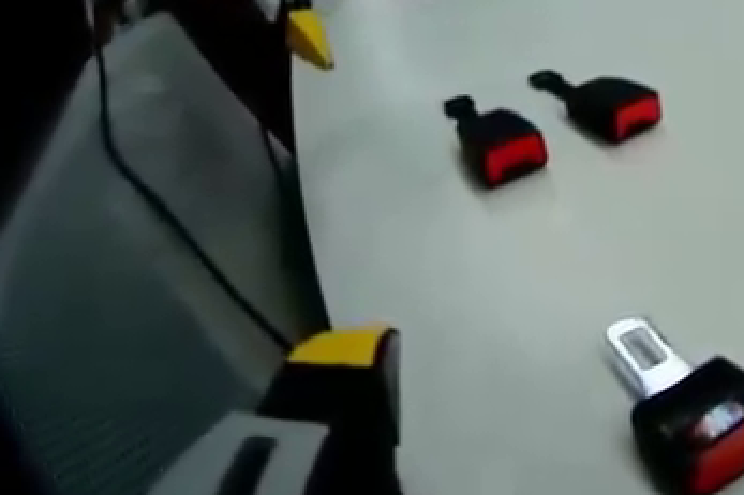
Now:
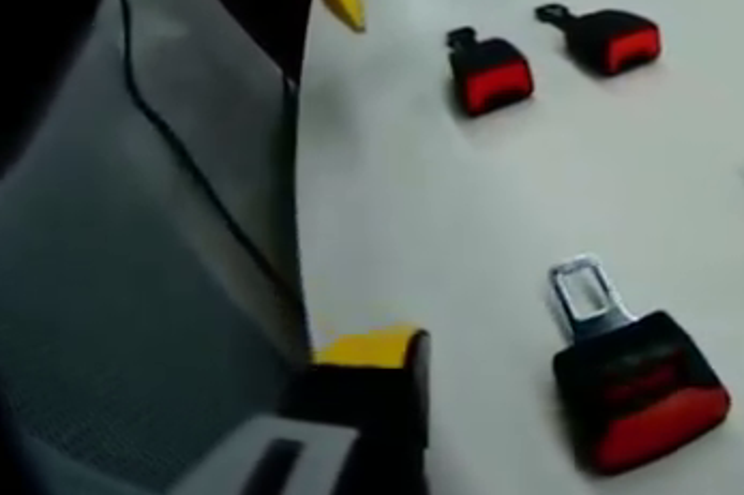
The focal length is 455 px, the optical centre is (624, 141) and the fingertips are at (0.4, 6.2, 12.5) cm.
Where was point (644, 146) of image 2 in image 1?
[662, 210]
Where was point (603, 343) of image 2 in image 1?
[673, 391]
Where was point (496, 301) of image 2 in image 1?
[554, 360]
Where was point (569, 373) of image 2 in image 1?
[645, 421]
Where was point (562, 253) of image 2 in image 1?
[613, 316]
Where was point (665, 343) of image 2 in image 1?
[728, 383]
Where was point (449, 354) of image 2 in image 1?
[520, 414]
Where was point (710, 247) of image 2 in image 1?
[740, 296]
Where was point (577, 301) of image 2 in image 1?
[637, 357]
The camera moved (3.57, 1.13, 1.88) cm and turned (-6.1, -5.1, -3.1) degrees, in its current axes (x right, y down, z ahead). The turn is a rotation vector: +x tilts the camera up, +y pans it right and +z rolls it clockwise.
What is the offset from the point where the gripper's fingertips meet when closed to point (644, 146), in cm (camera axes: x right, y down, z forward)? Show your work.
Same point in image 1: (662, 210)
Lens distortion: small
Corrected for the turn = (662, 210) rotated by (6.1, 5.1, 3.1) degrees = (700, 165)
Parallax in x = 700 - 644 = 56 px
Pixels from centre = 700 - 624 = 76 px
Depth = (focal length * move right - pixels from centre * move ahead) / parallax = (455 * 3.57 - 76 * 1.88) / 56 = (1624.35 - 142.88) / 56 = 1481.47 / 56 = 26.5 cm
Right of the camera = (x - centre x) * depth / focal length = (644 - 624) * 26.5 / 455 = 1.2 cm
Down from the camera = (y - centre y) * depth / focal length = (146 - 141) * 26.5 / 455 = 0.3 cm
Offset = (right, down, depth) - fingertips = (1.2, 0.3, 26.5) - (0.4, 6.2, 12.5) = (0.8, -5.9, 14.0) cm
Would the fingertips close on that exact spot? no
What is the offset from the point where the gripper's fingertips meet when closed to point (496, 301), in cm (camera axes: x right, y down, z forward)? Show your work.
Same point in image 1: (554, 360)
Lens distortion: noticeable, but triangulation still works here
Corrected for the turn = (554, 360) rotated by (6.1, 5.1, 3.1) degrees = (587, 298)
Parallax in x = 587 - 496 = 91 px
Pixels from centre = 587 - 624 = -37 px
Depth = (focal length * move right - pixels from centre * move ahead) / parallax = (455 * 3.57 - (-37) * 1.88) / 91 = (1624.35 - (-69.56)) / 91 = 1693.91 / 91 = 18.6 cm
Right of the camera ≈ -5.6 cm
Down from the camera ≈ 7.1 cm
Offset = (right, down, depth) - fingertips = (-5.6, 7.1, 18.6) - (0.4, 6.2, 12.5) = (-6.0, 0.9, 6.1) cm
Would the fingertips close on that exact spot? no
